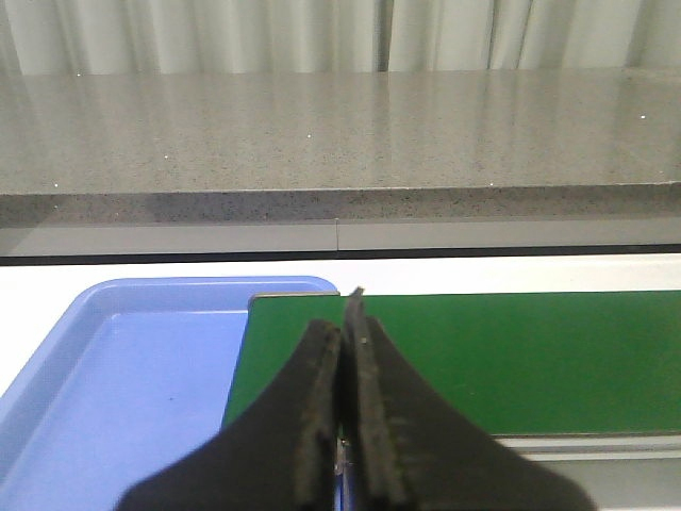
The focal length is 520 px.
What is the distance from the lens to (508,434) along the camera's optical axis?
0.321 metres

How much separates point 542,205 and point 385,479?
22.98 inches

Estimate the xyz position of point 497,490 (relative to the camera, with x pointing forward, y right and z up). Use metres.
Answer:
(0.057, 0.017, -0.028)

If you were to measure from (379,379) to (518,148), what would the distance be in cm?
66.1

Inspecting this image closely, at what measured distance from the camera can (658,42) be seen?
1120mm

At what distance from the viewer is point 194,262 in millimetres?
638

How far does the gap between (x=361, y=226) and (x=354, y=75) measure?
598mm

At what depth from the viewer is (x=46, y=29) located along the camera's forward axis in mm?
1078

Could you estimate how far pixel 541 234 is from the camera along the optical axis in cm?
62.1

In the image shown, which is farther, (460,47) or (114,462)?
(460,47)

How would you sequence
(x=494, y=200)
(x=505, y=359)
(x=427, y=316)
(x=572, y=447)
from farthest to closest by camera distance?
(x=494, y=200)
(x=427, y=316)
(x=505, y=359)
(x=572, y=447)

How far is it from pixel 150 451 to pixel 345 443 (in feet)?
1.119

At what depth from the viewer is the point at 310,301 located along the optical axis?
445 millimetres

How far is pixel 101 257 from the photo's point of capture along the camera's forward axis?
0.634 meters

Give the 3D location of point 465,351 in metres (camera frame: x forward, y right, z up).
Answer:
(0.386, 0.092, -0.089)

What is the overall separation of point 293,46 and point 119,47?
36.6 centimetres

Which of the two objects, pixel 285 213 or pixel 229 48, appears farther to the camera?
pixel 229 48

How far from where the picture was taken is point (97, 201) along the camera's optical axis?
0.592 metres

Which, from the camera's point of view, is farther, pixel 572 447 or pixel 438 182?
pixel 438 182

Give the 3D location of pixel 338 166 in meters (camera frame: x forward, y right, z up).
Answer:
(0.652, -0.003, 0.082)

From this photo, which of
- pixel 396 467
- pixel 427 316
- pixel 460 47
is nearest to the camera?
pixel 396 467

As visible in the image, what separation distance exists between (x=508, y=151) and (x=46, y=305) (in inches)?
22.59

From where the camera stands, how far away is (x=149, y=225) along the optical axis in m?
0.611
